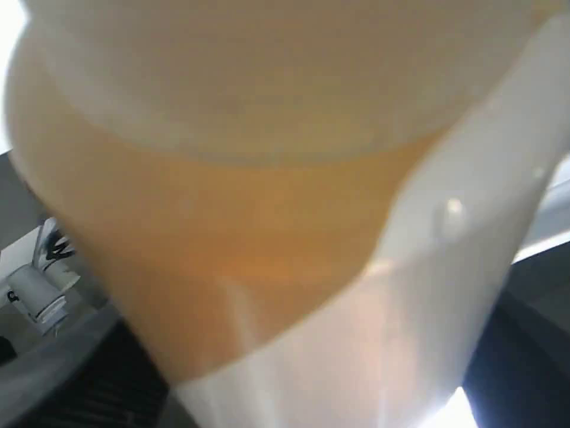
Q: How far does the camera sit from the spot at (520, 349)?
A: Around 87 millimetres
Q: Guess how far the spot at (494, 330) is from the lens.
A: Around 97 millimetres
Q: Camera-to-spot at (72, 403) range?
A: Around 72 millimetres
Q: The spot at (508, 335) is how far from the camera?
A: Around 91 millimetres
Q: Give me the range from the camera to the spot at (518, 385).
A: Around 88 millimetres
